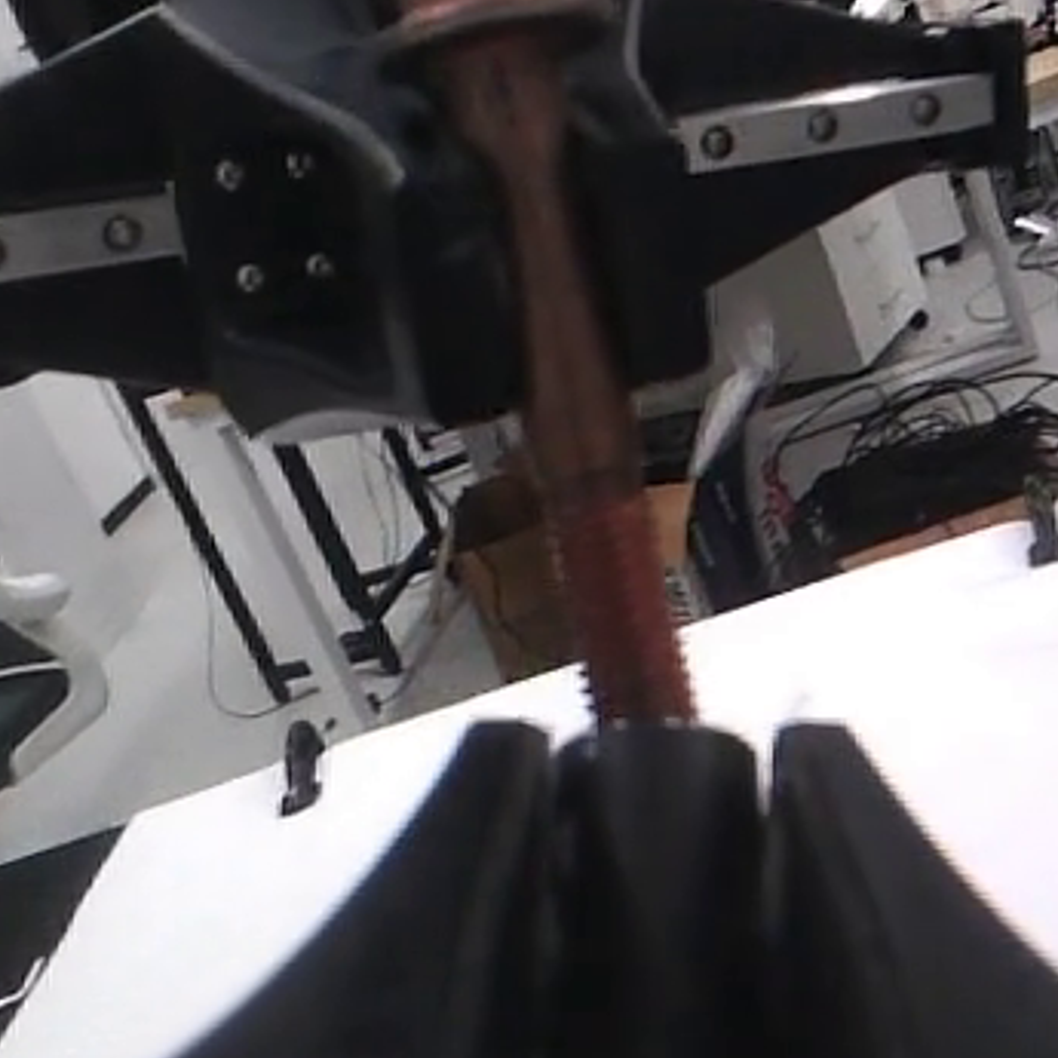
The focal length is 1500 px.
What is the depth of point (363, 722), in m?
2.23
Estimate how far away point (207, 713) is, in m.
2.91
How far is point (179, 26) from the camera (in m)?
0.17
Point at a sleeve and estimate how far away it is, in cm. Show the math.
Location: (660, 982)
Opposite edges: (556, 966), (765, 966)
Size in pixels = 765 − 556 = 209 px
Actual size ≈ 1.5 cm
Distance = focal length × actual size ÷ size in pixels = 1500 × 1.5 ÷ 209 = 10.8 cm
